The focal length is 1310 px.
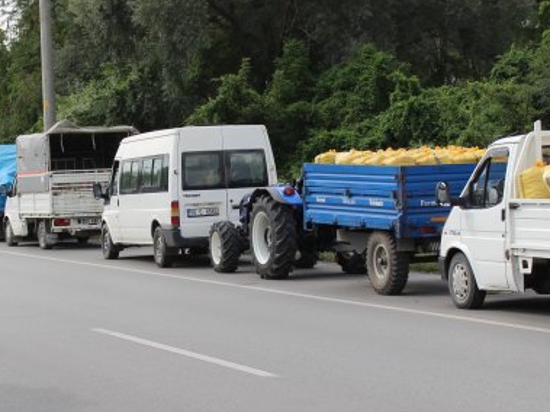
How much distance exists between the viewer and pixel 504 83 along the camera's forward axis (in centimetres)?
2718

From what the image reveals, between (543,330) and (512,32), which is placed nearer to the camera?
(543,330)

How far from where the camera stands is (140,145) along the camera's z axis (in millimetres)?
25147

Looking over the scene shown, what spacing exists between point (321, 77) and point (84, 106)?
8.27m

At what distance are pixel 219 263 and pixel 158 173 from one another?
252 cm

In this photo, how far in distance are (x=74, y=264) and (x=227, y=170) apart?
13.4 feet

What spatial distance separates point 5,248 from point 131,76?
9713mm

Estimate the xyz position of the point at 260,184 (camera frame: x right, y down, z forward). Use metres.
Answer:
(-0.27, -0.38, 23.80)

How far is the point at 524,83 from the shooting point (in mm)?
28016

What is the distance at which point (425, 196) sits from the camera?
1769 centimetres

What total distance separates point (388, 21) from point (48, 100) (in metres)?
10.3

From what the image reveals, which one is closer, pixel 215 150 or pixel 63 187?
pixel 215 150

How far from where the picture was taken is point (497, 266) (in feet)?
50.2

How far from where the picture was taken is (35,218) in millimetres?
31454

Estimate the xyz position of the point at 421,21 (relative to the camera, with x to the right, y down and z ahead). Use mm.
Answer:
(4444, -5620, 40225)

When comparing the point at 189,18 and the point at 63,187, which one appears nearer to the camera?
the point at 63,187

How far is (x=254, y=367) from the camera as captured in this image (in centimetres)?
1175

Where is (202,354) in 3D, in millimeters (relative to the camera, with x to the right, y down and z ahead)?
(-703, 1439, 12668)

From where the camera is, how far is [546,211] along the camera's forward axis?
47.2 feet

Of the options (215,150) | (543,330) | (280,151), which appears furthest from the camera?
(280,151)

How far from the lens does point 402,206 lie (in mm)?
17536

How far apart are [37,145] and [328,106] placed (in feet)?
26.5

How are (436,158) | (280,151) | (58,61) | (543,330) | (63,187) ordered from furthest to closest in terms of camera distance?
(58,61), (280,151), (63,187), (436,158), (543,330)
